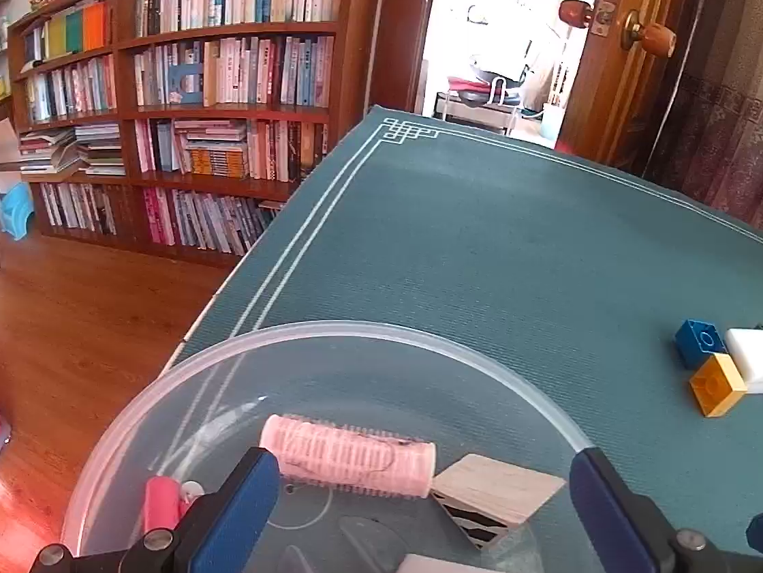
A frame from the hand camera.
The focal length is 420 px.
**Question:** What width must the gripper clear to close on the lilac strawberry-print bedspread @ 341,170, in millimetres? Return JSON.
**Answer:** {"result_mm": null}

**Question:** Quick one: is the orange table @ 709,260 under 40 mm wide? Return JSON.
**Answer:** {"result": null}

